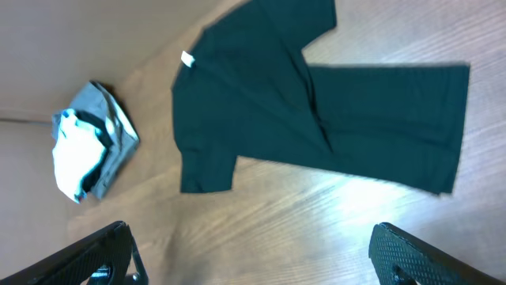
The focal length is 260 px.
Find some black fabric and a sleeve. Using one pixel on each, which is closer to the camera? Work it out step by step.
Black fabric: pixel (366, 121), depth ~ 43.9 cm
Sleeve: pixel (303, 18), depth ~ 53.6 cm
Compare the depths: 43.9 < 53.6
Closer to the camera: black fabric
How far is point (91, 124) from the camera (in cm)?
75.8
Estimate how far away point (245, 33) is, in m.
0.607
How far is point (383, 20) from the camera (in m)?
0.450
